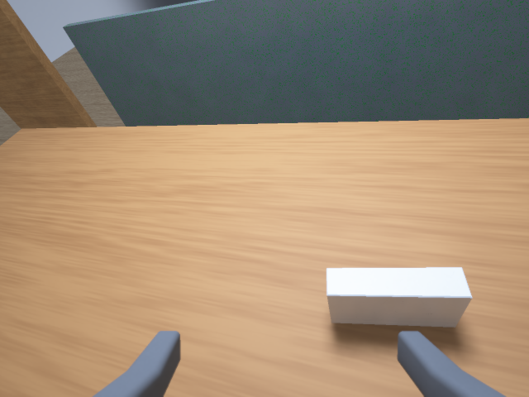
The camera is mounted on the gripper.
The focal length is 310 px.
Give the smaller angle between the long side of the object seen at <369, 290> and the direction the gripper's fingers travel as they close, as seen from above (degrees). 7°.
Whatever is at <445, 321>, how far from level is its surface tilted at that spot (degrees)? 90°.
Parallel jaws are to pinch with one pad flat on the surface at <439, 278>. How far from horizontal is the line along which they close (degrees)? 90°.
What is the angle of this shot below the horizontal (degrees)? 45°.
